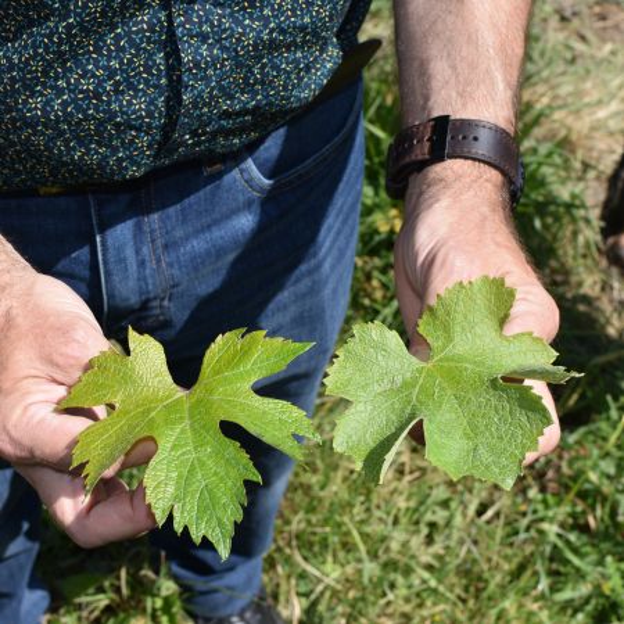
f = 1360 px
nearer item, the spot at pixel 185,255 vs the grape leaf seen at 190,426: the grape leaf seen at 190,426
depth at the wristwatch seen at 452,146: 0.707 m
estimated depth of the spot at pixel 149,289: 0.743 m
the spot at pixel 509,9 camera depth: 0.751 m
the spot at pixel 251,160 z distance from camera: 0.739 m
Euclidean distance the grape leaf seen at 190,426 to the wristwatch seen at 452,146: 0.209 m
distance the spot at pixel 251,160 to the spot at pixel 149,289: 0.090 m
